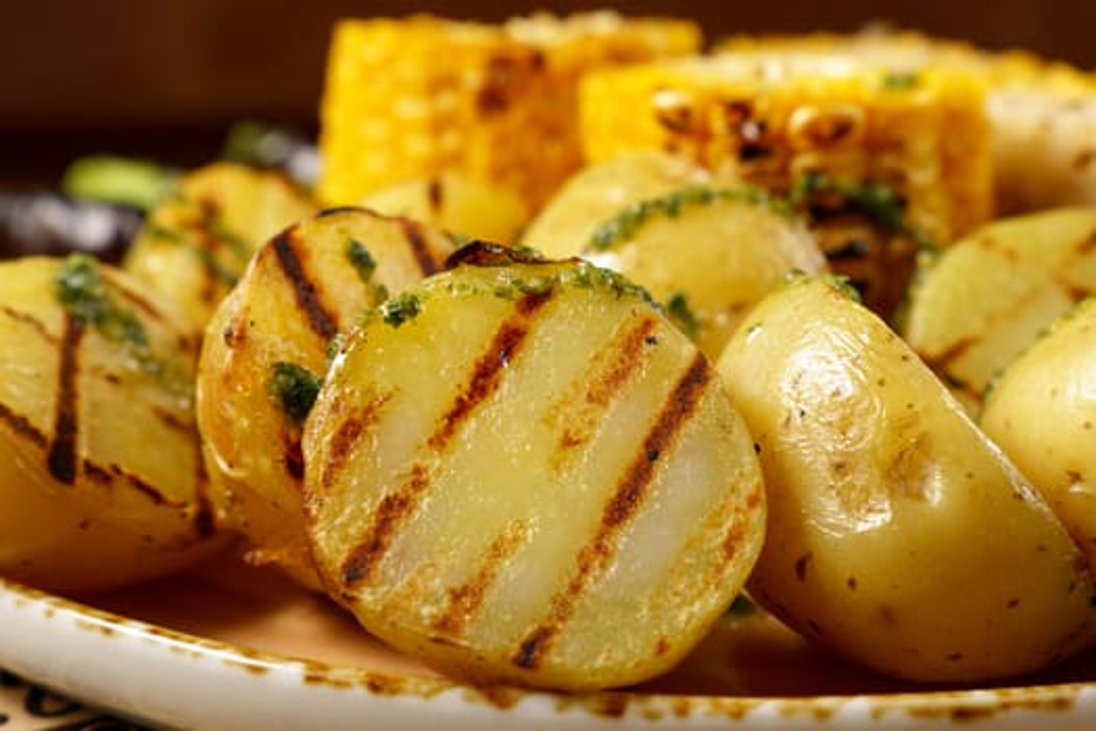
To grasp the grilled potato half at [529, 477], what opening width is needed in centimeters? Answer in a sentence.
The real-world width of the grilled potato half at [529, 477] is close to 4 centimeters.
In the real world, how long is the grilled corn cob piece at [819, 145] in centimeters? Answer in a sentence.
The estimated length of the grilled corn cob piece at [819, 145] is 6 centimeters.
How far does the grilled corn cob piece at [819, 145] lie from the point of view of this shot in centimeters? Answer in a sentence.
The grilled corn cob piece at [819, 145] lies at roughly 32 centimeters from the camera.
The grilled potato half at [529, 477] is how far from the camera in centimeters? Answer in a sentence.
From where the picture was taken, the grilled potato half at [529, 477] is about 21 centimeters away.
